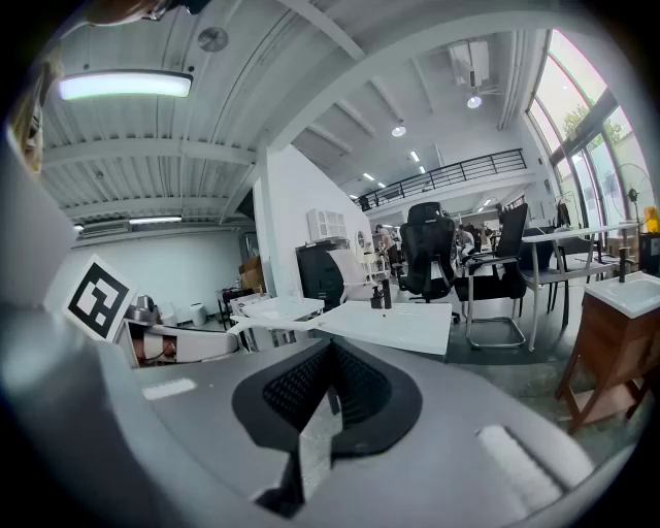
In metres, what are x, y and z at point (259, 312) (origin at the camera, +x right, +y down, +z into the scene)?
(-0.618, 0.437, 1.226)

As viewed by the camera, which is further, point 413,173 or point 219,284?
point 413,173

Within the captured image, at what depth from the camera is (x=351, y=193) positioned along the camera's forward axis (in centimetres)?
683.3

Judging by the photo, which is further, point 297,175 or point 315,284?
point 297,175

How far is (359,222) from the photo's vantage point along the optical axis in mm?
4609

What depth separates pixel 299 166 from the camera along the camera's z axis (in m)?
3.163

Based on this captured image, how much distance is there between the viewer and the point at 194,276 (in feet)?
11.620

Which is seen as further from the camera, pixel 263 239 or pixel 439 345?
pixel 263 239

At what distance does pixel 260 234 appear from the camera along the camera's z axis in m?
2.334

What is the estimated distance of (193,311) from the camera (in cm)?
315.5

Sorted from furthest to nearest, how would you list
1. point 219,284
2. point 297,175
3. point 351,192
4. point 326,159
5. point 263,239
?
1. point 351,192
2. point 326,159
3. point 219,284
4. point 297,175
5. point 263,239

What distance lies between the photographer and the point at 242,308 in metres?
1.365

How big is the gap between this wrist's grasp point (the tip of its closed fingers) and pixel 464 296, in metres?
1.179

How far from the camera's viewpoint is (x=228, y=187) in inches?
104.64

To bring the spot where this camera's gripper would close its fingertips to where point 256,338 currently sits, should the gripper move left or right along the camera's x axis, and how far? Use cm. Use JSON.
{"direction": "left", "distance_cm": 72.6}

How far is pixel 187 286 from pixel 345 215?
4848mm

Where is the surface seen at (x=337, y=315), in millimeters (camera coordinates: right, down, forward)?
(36, 326, 925)

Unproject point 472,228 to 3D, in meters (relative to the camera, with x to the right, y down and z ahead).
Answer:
(3.957, -0.938, 3.452)

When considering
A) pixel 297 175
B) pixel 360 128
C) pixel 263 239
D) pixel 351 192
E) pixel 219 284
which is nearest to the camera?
pixel 263 239

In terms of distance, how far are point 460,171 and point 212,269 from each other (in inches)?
329.60

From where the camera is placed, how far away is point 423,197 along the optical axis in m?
4.850

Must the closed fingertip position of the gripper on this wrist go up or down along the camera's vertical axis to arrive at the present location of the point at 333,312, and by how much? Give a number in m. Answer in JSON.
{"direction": "down", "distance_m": 0.275}

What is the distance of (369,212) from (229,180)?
520.2cm

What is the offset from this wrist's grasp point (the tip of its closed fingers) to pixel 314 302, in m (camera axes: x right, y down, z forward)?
(-0.134, 0.273, 1.106)

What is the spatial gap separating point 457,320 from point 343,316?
1.185 metres

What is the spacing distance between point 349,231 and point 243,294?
115.93 inches

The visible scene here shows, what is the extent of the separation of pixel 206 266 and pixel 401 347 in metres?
5.098
